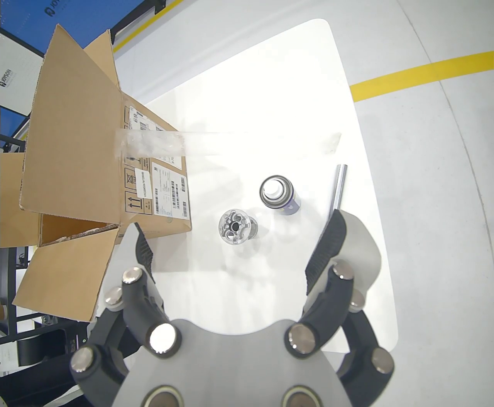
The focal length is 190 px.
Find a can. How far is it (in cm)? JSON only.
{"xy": [278, 195], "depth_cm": 22.9}
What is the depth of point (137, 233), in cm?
10.3
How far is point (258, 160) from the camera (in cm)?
35.6
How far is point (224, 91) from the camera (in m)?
0.402
